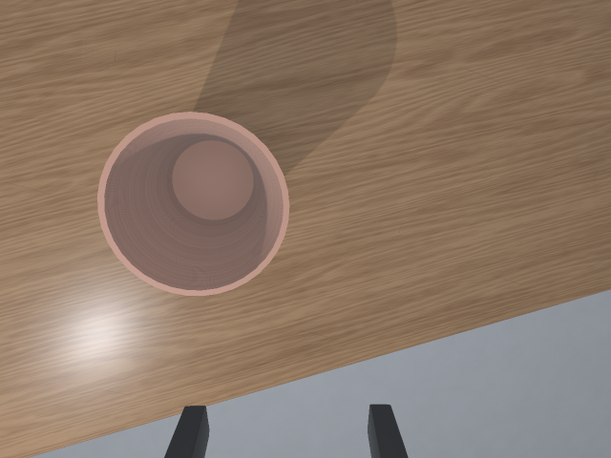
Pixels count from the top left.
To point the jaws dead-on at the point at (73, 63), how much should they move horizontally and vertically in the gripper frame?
14.4 cm to the left, then 7.8 cm up.

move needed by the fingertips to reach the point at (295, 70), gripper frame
0.1 cm to the right, then 7.2 cm up, then 22.8 cm forward.

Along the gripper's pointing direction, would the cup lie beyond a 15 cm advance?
Yes.

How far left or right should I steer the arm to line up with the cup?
7.3 cm to the left.

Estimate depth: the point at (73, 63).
27.9 cm.

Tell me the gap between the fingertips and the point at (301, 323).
21.9 cm.

